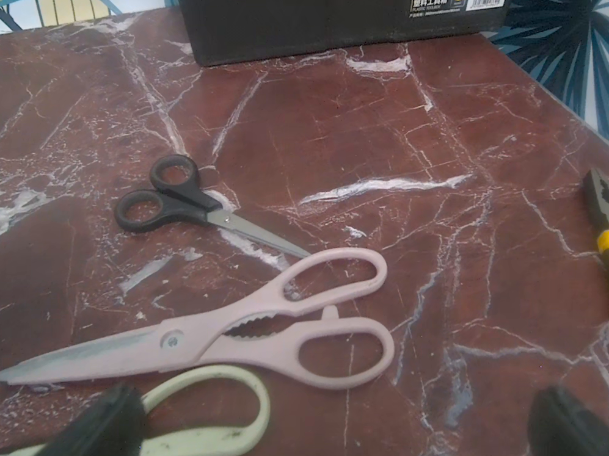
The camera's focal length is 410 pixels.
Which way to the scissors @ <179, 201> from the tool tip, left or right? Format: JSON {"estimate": "left"}
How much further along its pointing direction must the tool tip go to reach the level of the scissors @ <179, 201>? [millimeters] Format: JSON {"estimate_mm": 186}
